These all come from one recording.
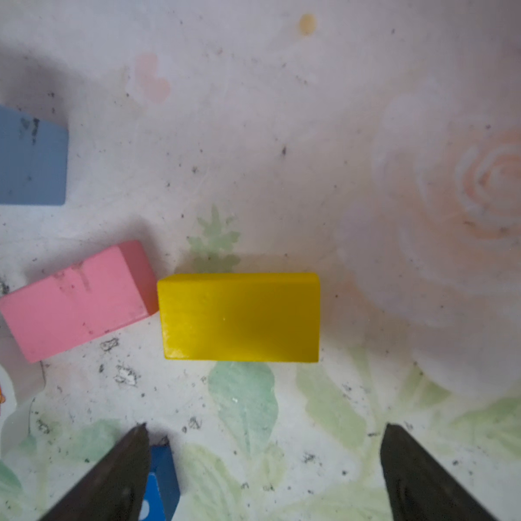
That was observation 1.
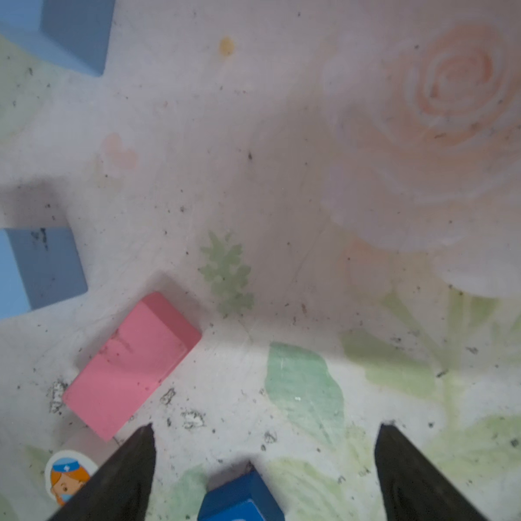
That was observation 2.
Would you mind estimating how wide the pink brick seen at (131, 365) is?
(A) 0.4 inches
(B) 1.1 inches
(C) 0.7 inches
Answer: (B)
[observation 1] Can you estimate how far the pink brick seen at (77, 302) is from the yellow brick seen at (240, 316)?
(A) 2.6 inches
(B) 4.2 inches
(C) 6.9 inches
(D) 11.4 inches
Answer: (A)
